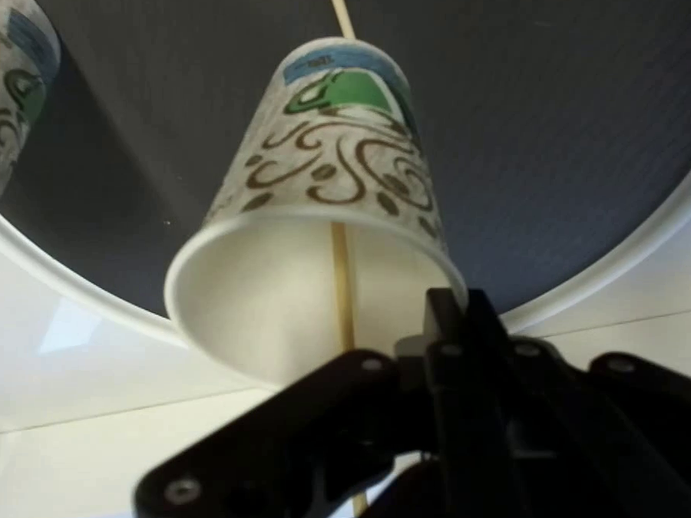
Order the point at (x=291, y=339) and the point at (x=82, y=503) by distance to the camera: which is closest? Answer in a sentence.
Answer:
Of the point at (x=291, y=339) and the point at (x=82, y=503), the camera is closer to the point at (x=291, y=339).
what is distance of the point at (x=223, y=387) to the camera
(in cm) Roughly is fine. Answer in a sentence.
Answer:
The range from the camera to the point at (x=223, y=387) is 54 centimetres.
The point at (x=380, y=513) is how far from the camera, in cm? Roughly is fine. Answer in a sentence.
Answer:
Seen from the camera, the point at (x=380, y=513) lies at a depth of 8 centimetres.
